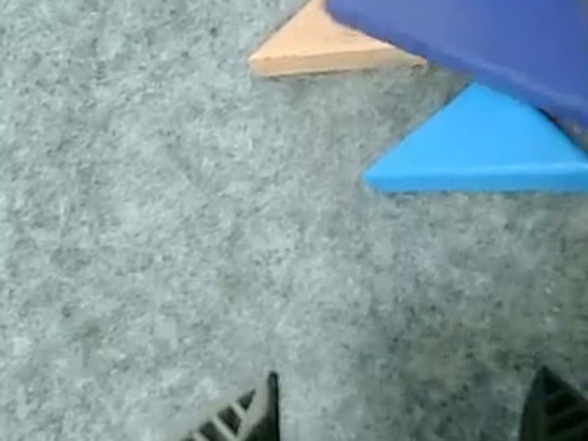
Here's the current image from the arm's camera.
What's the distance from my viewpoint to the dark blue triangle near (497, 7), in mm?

140 mm.

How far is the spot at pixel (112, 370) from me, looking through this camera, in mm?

164 mm.

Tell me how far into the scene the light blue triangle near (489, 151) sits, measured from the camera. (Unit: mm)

139 mm.

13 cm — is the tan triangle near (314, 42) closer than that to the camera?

No.

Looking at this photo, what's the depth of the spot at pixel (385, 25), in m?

0.141 m.

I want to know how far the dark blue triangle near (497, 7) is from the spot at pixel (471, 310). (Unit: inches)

2.1 in.

